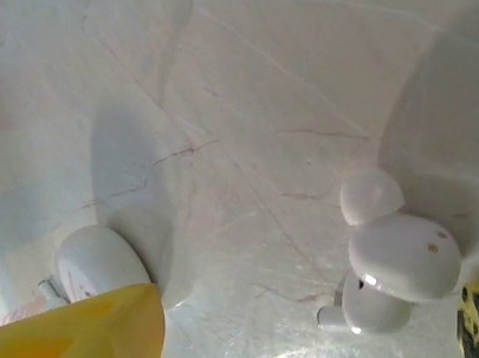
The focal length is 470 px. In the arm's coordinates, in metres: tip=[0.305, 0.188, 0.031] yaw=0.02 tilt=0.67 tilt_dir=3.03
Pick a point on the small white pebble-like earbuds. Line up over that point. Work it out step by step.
Small white pebble-like earbuds: pixel (400, 261)
Where the gripper would land: (342, 277)
Error right in the image ≈ 0.014 m
Error up in the image ≈ 0.013 m
Image right, in the arm's axes = (cos(yaw), sin(yaw)) = (cos(0.02), sin(0.02)) = (1.000, 0.020)
Image up, in the arm's axes = (-sin(yaw), cos(yaw)) = (-0.020, 1.000)
Move = error right × image right + error up × image up = 0.014 × (1.000, 0.020) + 0.013 × (-0.020, 1.000) = (0.014, 0.013) m
Goal = tip + move = (0.305, 0.188) + (0.014, 0.013) = (0.319, 0.201) m
Length of the move = √(0.014² + 0.013²) = 0.019 m
Lined up before moving (within 0.02 m)? 0.019 < 0.02, so yes
